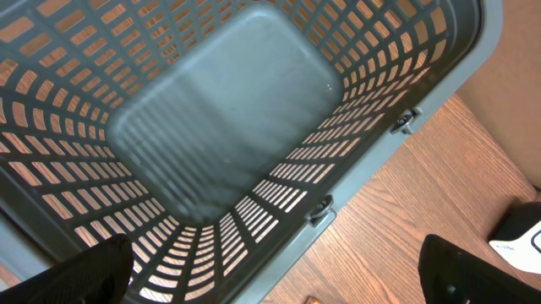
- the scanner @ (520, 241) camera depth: 19.1 inches
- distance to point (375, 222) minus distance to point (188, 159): 2.9 inches
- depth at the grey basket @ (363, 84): 16.6 inches
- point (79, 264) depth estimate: 2.7 inches
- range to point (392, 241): 20.2 inches
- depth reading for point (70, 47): 10.5 inches
